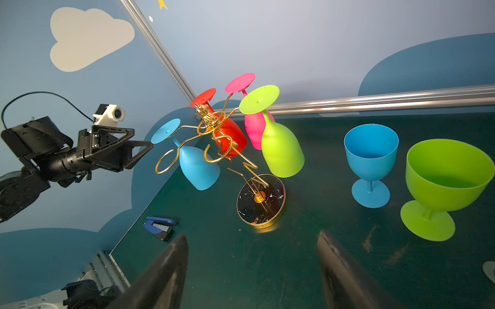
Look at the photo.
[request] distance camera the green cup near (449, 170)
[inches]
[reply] The green cup near (449, 170) sits about 10.9 in away.
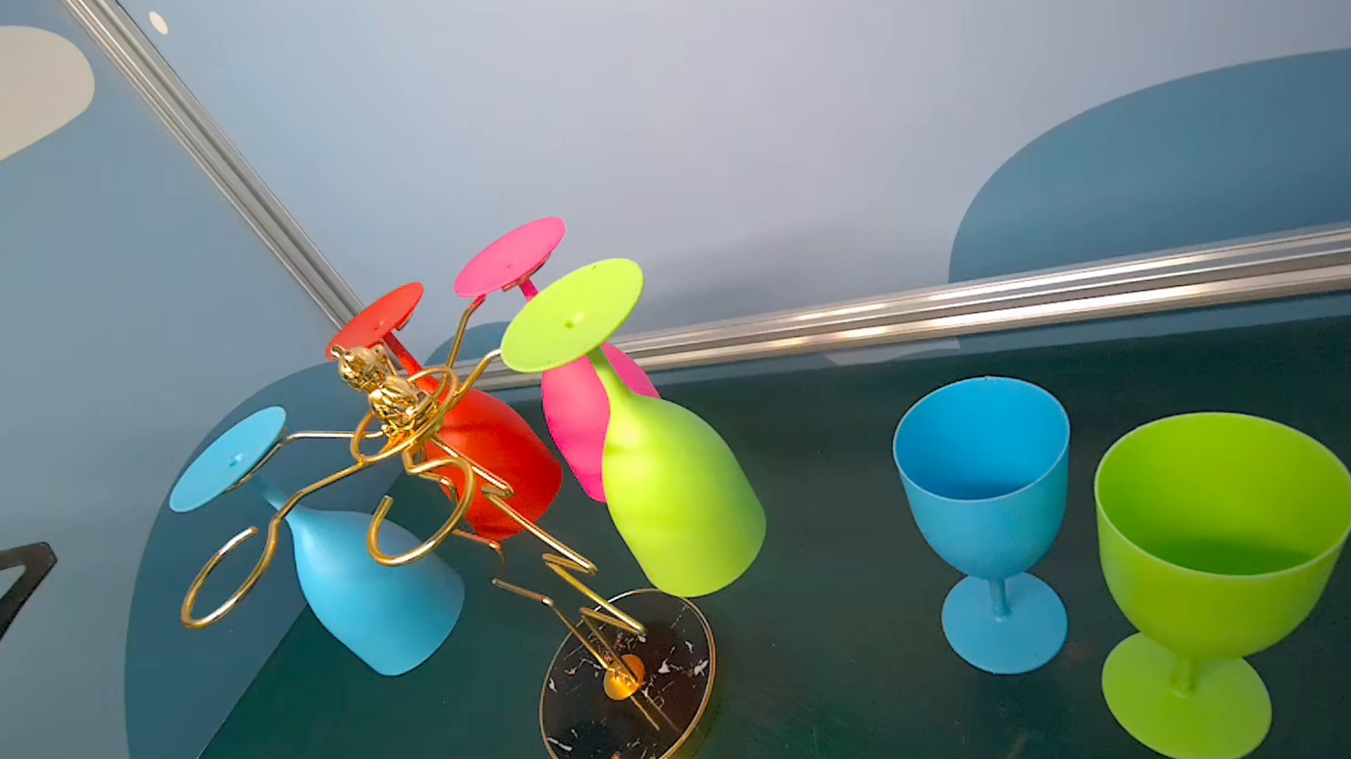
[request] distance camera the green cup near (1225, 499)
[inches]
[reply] The green cup near (1225, 499) sits about 11.9 in away.
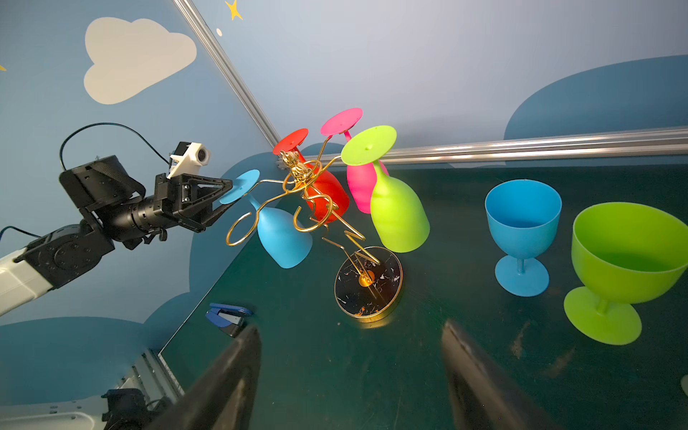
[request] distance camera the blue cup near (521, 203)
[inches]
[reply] The blue cup near (521, 203) sits about 14.0 in away.
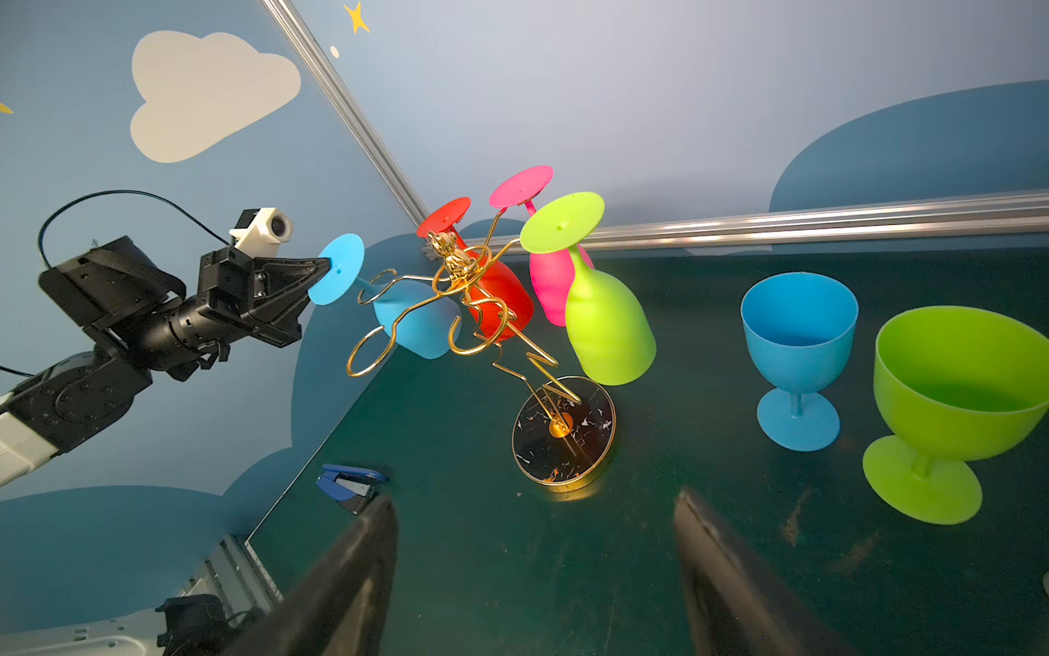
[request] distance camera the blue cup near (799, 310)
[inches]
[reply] The blue cup near (799, 310) sits about 14.0 in away.
